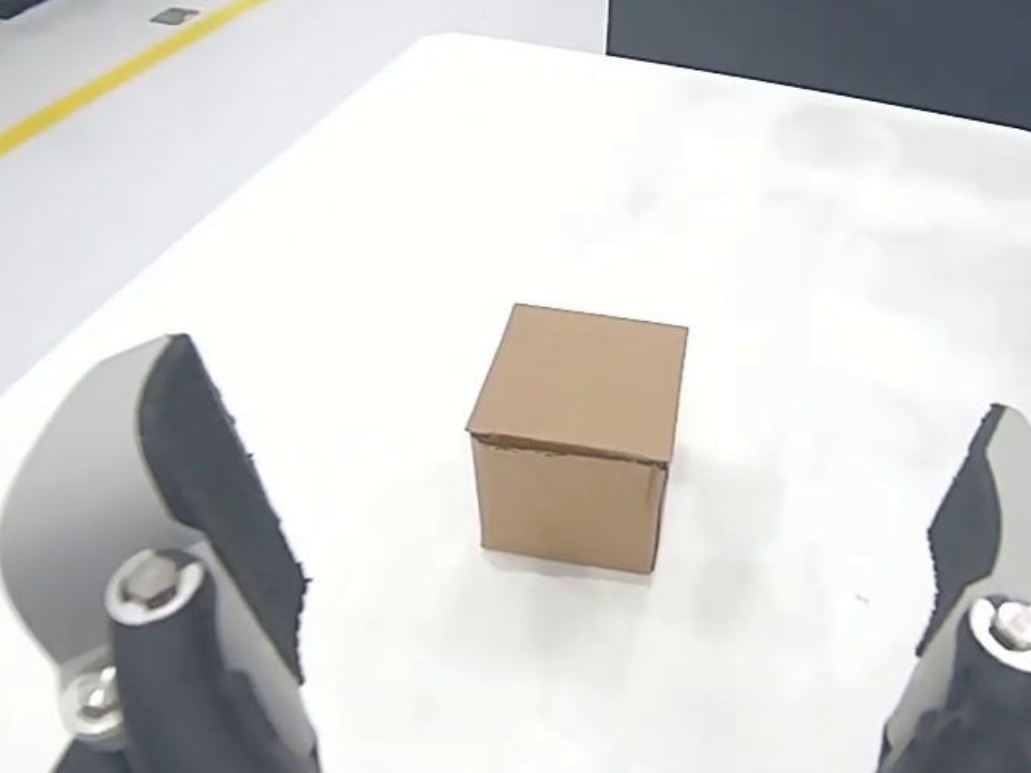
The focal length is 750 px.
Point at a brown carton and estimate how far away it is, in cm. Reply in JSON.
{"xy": [581, 399], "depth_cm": 30.6}
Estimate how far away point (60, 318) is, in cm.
135.6
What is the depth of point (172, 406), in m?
0.092
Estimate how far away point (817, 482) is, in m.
0.378
